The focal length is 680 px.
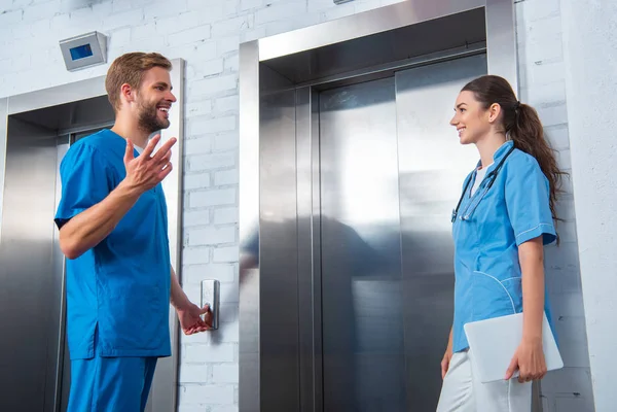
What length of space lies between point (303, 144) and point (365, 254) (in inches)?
24.1

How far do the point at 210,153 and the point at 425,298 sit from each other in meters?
1.16

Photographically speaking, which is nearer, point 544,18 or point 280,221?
point 544,18

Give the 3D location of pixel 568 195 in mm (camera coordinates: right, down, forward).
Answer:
(878, -37, 2309)

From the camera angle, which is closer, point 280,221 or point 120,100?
point 120,100

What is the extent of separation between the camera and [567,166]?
7.61 feet

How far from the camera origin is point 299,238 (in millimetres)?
3133

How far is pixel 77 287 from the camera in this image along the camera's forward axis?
2.04 m

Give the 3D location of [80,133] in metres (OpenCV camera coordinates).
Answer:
(-1.32, -0.42, 3.96)

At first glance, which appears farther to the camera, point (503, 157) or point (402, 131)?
point (402, 131)

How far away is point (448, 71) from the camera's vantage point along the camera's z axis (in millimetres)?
2893

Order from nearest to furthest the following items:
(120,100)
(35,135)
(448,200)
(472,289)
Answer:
(472,289)
(120,100)
(448,200)
(35,135)

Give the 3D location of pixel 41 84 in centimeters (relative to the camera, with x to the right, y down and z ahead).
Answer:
(-145, -65, 370)

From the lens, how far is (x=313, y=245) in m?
3.15

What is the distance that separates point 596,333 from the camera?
6.29 feet

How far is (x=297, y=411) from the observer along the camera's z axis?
301 cm

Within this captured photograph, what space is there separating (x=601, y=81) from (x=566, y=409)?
105cm

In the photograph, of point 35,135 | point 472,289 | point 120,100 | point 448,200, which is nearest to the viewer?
point 472,289

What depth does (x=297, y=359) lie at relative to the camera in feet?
10.0

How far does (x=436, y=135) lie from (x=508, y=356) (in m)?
1.30

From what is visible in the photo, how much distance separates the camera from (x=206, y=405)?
296 cm

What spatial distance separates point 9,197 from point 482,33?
103 inches

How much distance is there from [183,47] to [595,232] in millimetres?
2124
